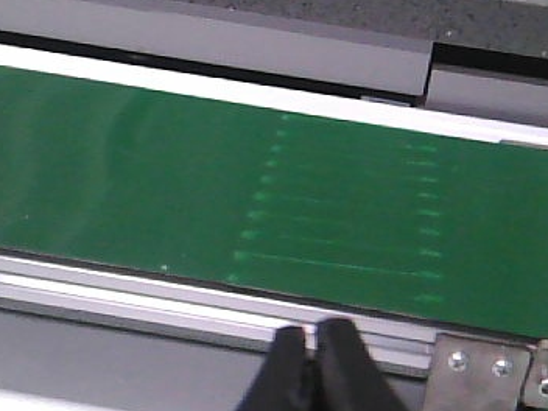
(1) For the spot at pixel (151,189) and the spot at pixel (201,293), which is farther from the camera?
Solution: The spot at pixel (151,189)
(2) Which of the spot at pixel (212,257) and the spot at pixel (218,64) is at the greater distance from the camera?
Solution: The spot at pixel (218,64)
(3) Can you tell how far the spot at pixel (525,242) is from the camera in cm? A rough figure will do.
Solution: Around 32 cm
(4) Please give distance of the spot at pixel (201,293) from the spot at pixel (139,319). In cm, please. A rough figure will do.
Solution: Around 3 cm
(5) Tell me how far into the scene the spot at pixel (139,319) sits, measured from the camera. In cm, please. A rough figure will do.
Solution: Around 29 cm
